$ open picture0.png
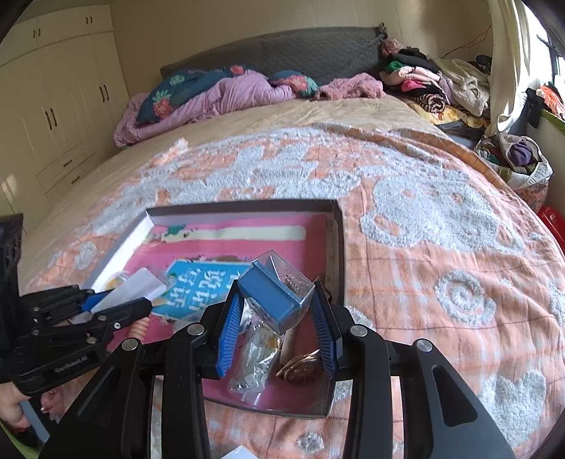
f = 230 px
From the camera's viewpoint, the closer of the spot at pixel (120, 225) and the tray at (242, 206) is the tray at (242, 206).
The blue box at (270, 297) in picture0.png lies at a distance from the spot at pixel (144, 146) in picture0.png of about 1364 millimetres.
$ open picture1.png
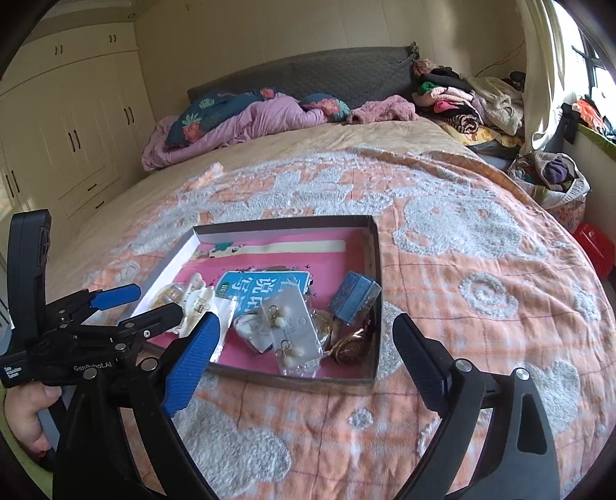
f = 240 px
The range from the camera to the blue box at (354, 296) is 195 millimetres.
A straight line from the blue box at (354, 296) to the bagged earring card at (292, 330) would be 59 millimetres long.
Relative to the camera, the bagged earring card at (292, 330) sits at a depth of 181 millimetres.
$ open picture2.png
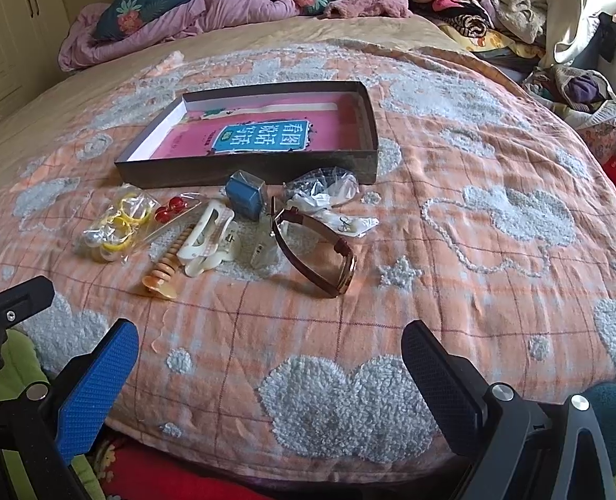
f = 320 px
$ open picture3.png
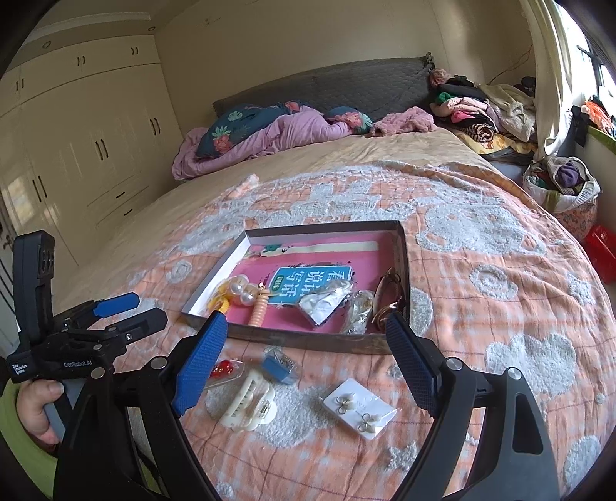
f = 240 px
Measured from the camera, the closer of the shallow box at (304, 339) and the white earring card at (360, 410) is the white earring card.
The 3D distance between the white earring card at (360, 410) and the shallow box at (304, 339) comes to 99 millimetres.
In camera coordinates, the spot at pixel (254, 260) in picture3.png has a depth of 444 millimetres.
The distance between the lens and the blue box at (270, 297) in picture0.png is 100 millimetres.
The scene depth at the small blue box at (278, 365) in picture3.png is 216 millimetres.
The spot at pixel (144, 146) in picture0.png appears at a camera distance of 1075 millimetres.
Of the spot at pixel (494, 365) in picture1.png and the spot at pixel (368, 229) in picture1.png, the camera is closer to the spot at pixel (494, 365) in picture1.png.
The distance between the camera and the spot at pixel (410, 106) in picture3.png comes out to 1530 millimetres.
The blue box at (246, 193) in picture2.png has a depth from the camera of 284 millimetres.
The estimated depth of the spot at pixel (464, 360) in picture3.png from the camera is 188 millimetres.
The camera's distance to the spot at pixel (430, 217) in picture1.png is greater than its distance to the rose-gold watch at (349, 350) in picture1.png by 165 millimetres.
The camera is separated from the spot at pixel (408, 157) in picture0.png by 422 millimetres.
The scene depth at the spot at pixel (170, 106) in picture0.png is 1177 millimetres.
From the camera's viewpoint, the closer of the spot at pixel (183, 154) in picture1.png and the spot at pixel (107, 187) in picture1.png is the spot at pixel (183, 154) in picture1.png.
